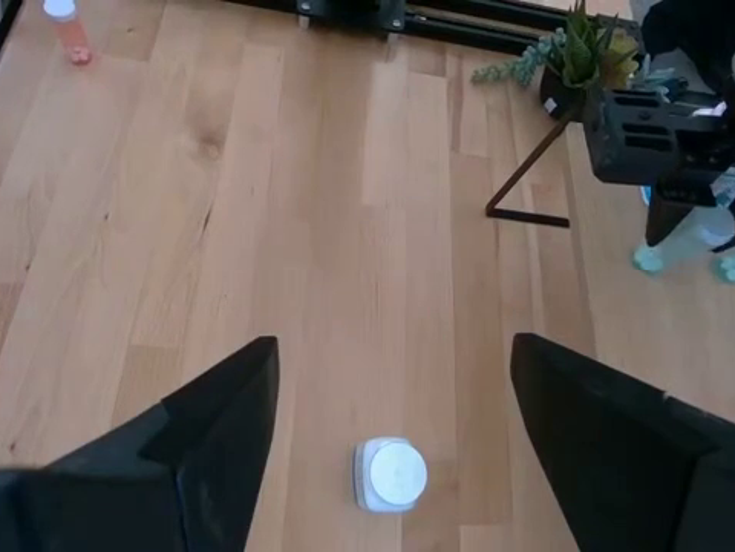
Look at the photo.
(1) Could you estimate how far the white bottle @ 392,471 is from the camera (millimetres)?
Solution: 327
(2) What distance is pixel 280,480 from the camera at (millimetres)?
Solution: 389
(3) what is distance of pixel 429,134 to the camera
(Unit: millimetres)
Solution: 552
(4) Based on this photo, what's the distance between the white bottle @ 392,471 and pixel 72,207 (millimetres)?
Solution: 363
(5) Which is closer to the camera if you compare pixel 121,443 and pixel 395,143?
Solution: pixel 121,443
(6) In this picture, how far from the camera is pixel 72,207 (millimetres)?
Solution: 441
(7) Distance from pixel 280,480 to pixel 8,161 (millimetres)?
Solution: 383
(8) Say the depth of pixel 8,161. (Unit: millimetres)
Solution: 446
